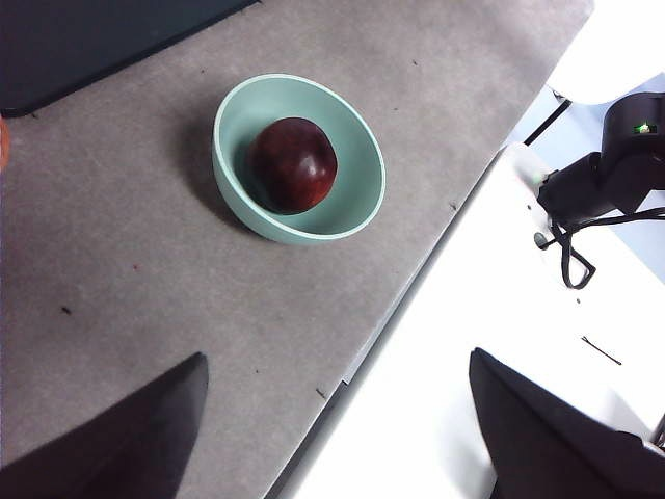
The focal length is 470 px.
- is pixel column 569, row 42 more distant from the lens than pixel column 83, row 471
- Yes
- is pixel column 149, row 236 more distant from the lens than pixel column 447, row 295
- No
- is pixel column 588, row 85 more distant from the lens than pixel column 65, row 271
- Yes
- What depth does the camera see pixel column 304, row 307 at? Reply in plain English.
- It's about 329 millimeters away.
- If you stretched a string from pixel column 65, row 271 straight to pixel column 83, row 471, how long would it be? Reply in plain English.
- Straight line: 223 millimeters.
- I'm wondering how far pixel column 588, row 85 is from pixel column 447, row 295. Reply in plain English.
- My estimate is 1148 millimeters.
